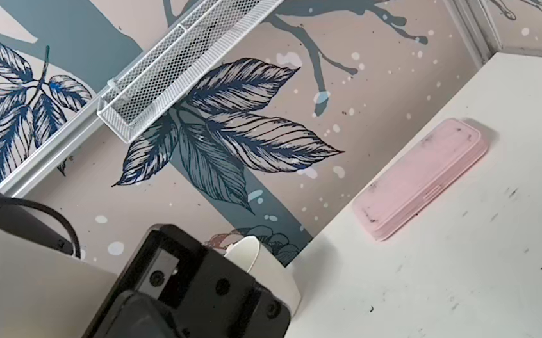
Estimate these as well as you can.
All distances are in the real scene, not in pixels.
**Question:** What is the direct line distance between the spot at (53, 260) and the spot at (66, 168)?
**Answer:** Around 556 millimetres

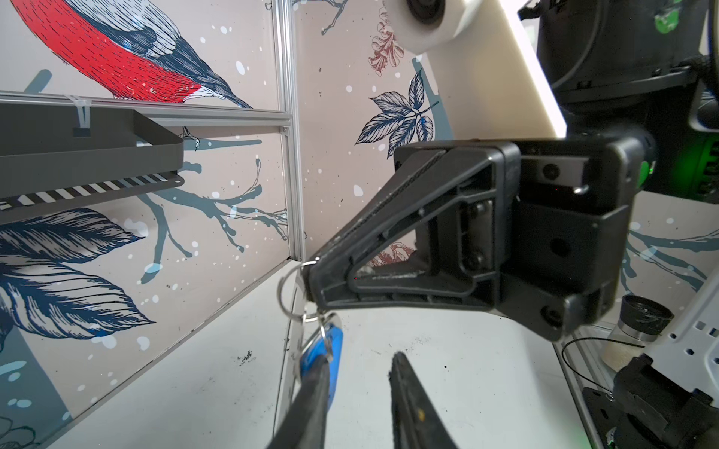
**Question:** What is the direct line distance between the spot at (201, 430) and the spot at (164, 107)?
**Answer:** Around 477 millimetres

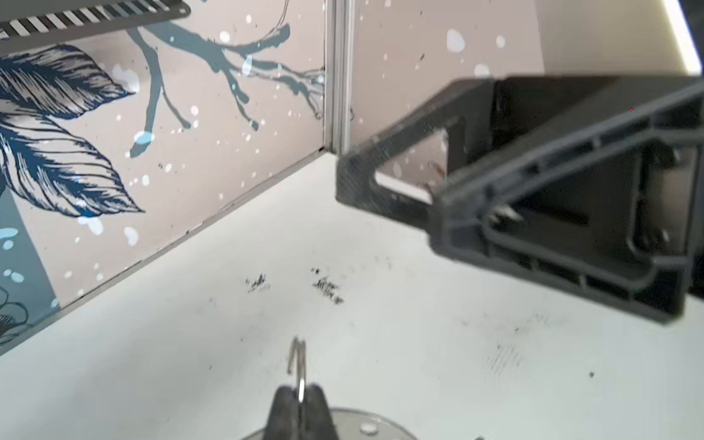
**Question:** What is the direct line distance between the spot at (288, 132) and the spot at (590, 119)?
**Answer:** Around 712 millimetres

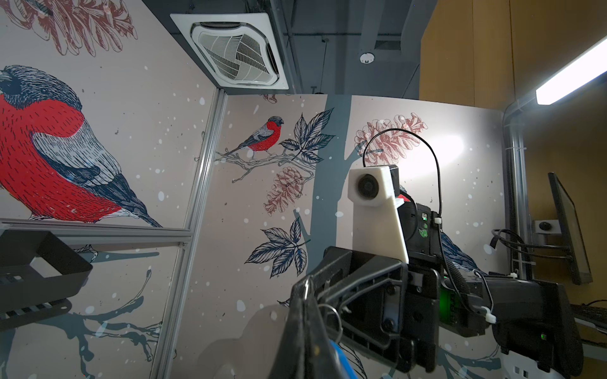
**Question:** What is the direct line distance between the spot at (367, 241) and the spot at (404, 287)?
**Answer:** Around 46 millimetres

